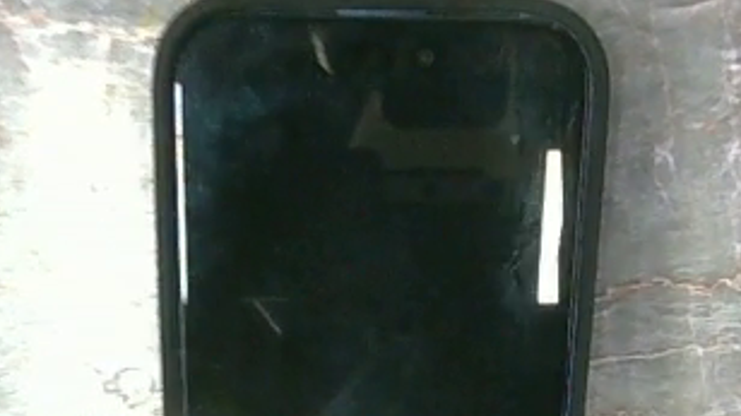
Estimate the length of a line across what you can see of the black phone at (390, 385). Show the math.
True size ~ 7.5 cm
Edges: (162, 385), (585, 385)
Apparent size = 585 - 162 = 423 px
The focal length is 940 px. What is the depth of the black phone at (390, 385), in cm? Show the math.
Depth = focal length * true size / apparent size = 940 * 7.5 / 423 = 16.7 cm
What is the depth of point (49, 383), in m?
0.180
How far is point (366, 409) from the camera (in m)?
0.169
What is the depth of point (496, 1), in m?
0.151
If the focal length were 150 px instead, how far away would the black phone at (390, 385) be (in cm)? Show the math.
Depth = focal length * true size / apparent size = 150 * 7.5 / 423 = 2.7 cm
